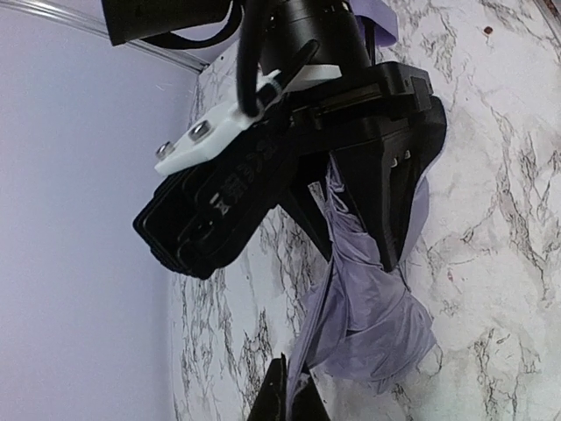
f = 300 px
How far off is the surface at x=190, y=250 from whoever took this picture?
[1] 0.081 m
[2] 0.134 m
1
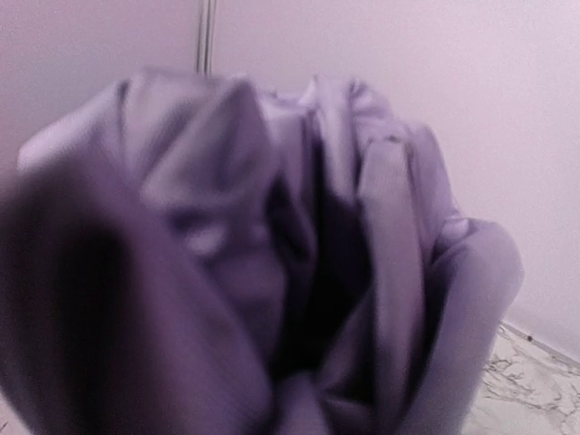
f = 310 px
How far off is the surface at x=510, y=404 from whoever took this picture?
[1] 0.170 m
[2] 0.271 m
2
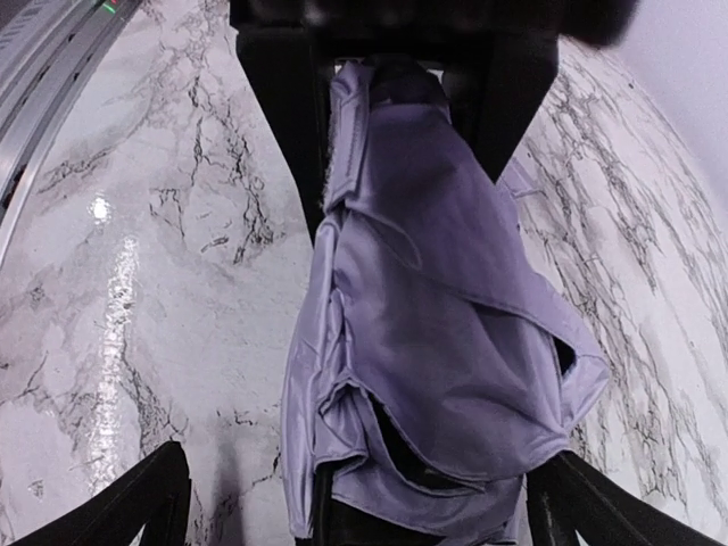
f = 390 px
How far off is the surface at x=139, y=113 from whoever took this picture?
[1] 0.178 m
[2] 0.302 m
1
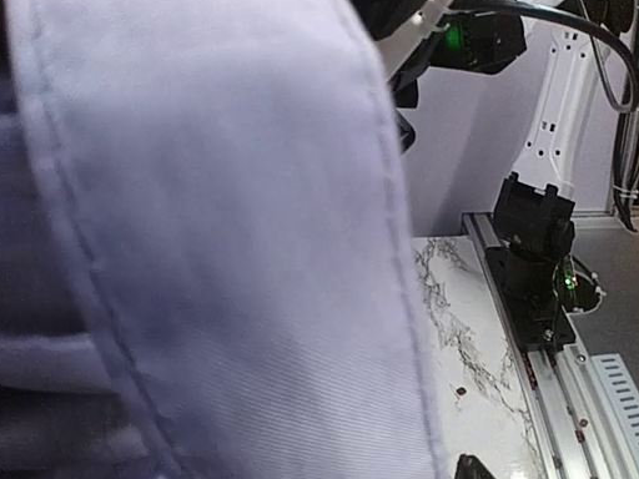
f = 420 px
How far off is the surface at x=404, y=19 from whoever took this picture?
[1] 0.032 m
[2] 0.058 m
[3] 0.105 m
3
